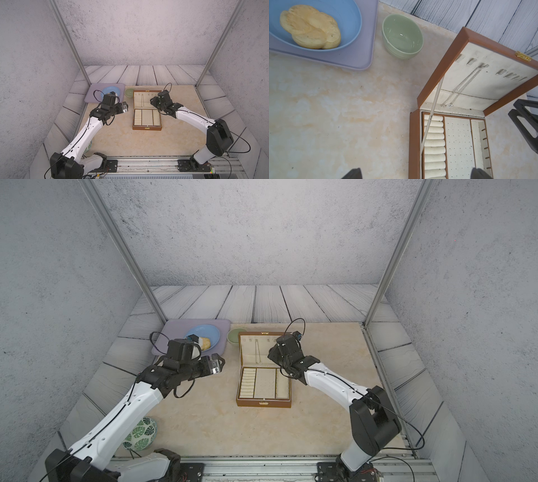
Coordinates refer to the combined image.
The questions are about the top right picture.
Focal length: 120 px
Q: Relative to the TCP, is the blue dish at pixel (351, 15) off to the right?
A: No.
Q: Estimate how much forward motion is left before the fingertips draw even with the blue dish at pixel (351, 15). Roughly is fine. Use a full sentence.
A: Only counting the approach direction, the blue dish at pixel (351, 15) is forward of the fingertip plane by 31 centimeters.
